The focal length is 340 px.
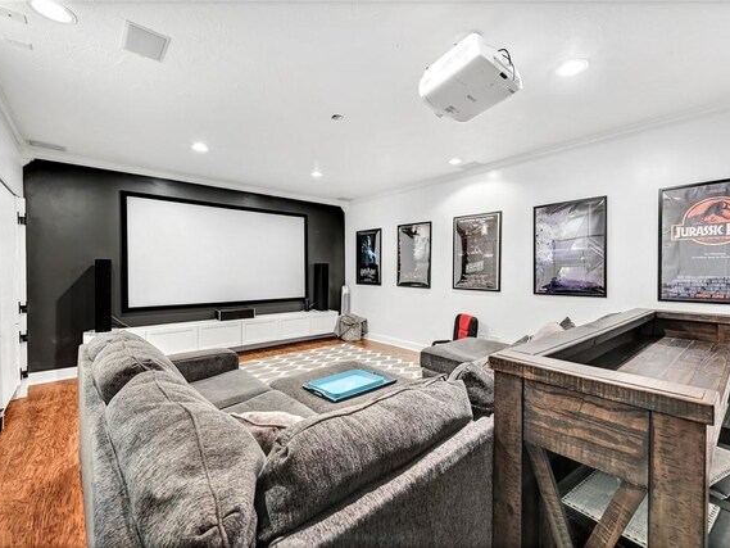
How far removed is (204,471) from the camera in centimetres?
73

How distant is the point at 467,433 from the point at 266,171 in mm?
4348

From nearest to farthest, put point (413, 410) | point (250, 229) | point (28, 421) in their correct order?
point (413, 410) < point (28, 421) < point (250, 229)

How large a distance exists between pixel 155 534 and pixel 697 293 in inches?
152

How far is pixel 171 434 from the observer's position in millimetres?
844

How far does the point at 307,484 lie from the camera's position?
766 mm

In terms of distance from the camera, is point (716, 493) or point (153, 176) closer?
point (716, 493)

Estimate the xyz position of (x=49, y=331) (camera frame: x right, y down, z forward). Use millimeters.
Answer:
(-3632, 664, 4033)

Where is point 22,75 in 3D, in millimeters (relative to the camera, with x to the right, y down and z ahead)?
(-2305, -1340, 2361)

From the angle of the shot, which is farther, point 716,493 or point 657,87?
point 657,87

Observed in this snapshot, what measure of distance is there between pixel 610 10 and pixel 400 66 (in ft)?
3.69

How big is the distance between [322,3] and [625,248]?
10.8 ft

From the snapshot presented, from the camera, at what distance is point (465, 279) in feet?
15.3

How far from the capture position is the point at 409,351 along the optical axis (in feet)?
17.3

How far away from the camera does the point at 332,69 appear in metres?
2.26

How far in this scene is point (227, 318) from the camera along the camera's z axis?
509 centimetres

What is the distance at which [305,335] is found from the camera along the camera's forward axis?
5839mm

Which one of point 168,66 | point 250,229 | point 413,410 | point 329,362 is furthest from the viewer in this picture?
point 250,229

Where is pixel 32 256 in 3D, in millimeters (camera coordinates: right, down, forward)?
(-3726, -203, 3933)

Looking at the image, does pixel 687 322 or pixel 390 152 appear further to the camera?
pixel 390 152

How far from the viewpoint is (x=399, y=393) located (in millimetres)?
1130

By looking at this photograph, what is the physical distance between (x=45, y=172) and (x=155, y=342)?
2.30 m

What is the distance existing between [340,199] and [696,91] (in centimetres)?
489
